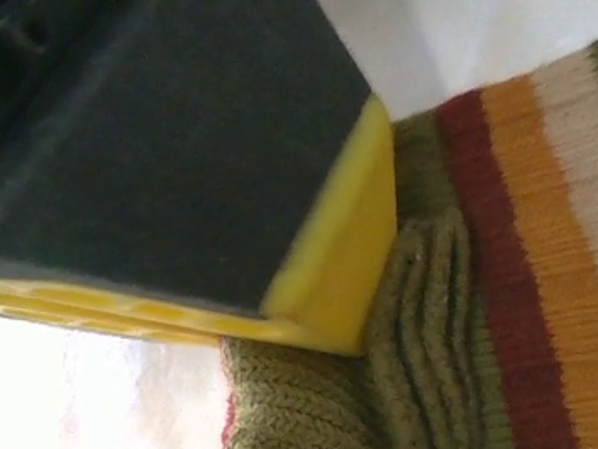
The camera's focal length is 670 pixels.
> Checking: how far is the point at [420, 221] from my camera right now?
About 120 mm.
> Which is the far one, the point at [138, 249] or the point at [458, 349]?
My answer is the point at [458, 349].
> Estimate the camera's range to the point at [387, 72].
I'd say 140 mm.
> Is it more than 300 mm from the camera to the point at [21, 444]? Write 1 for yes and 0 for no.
0
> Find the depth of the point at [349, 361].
I'd say 110 mm.
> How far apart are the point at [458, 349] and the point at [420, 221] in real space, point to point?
My estimate is 24 mm.
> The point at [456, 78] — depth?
Somewhere near 130 mm.
